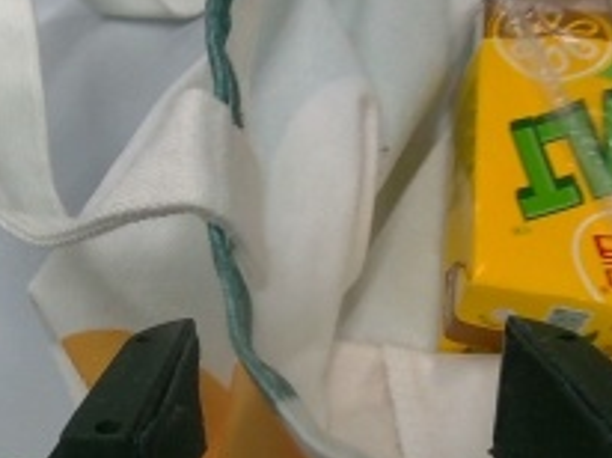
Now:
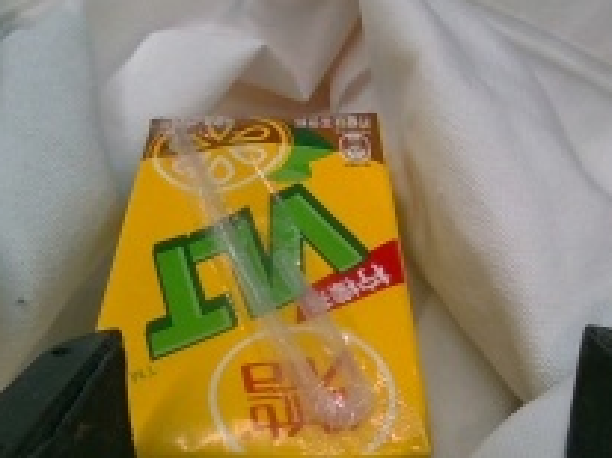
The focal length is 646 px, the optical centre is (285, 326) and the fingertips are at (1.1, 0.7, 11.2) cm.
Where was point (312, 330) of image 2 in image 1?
out of view
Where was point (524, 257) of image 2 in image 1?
out of view
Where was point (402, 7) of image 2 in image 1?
out of view
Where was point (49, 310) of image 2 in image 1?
[394, 159]
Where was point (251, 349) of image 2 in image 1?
[598, 223]
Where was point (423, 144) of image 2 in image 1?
out of view
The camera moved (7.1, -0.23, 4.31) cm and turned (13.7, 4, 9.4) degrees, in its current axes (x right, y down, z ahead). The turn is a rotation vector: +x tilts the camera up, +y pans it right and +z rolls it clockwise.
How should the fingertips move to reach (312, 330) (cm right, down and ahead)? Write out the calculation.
Match in image 1: out of view, so can't triangulate
Depth: about 12.6 cm
Right of the camera = (x - centre x) * depth / focal length = (312 - 285) * 12.6 / 646 = 0.5 cm
Down from the camera = (y - centre y) * depth / focal length = (330 - 326) * 12.6 / 646 = 0.1 cm
From the fingertips = (right, down, depth) - fingertips = (0.5, 0.1, 12.6) - (1.1, 0.7, 11.2) = (-0.6, -0.6, 1.4) cm
Between the fingers? maybe
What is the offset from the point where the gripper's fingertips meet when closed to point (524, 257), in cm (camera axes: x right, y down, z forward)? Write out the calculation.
Match in image 1: out of view, so can't triangulate
Depth: about 13.6 cm
Right of the camera = (x - centre x) * depth / focal length = (524 - 285) * 13.6 / 646 = 5.0 cm
Down from the camera = (y - centre y) * depth / focal length = (257 - 326) * 13.6 / 646 = -1.5 cm
From the fingertips = (right, down, depth) - fingertips = (5.0, -1.5, 13.6) - (1.1, 0.7, 11.2) = (3.9, -2.2, 2.4) cm
Between the fingers? no
